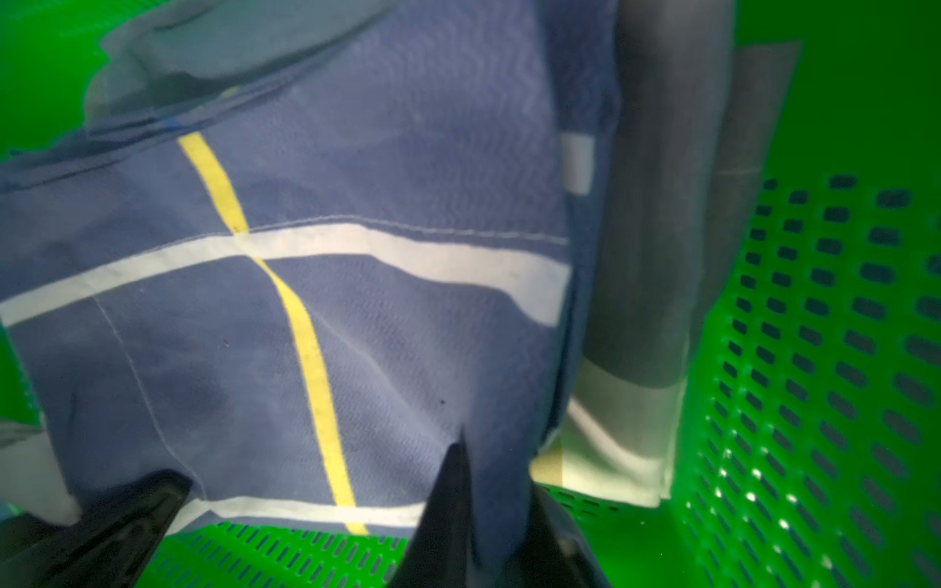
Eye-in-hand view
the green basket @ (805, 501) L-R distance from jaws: Right: 8.9 cm.
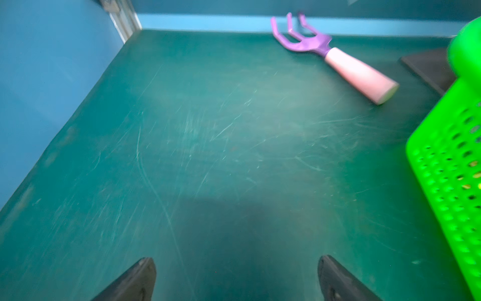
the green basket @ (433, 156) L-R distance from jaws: Right: 17.1 cm.
